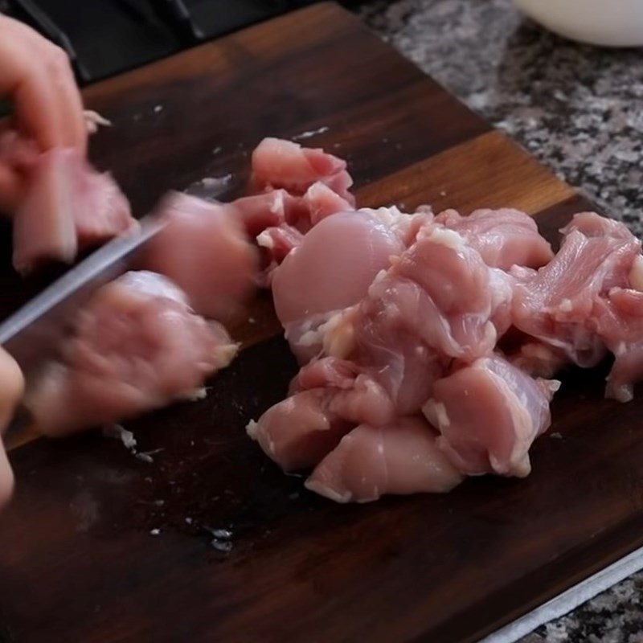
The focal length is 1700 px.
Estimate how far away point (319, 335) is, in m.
0.70
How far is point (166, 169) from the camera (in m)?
0.82
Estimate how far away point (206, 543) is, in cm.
65.3
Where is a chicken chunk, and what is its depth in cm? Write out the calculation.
Position in the image: (129, 357)
Edge pixels: (32, 413), (199, 317)
Span in pixels = √((199 − 32)² + (413 − 317)²) = 193 px
Real span ≈ 8.0 cm
Distance = focal length × real span / span in pixels = 1700 × 8.0 / 193 = 70.5 cm
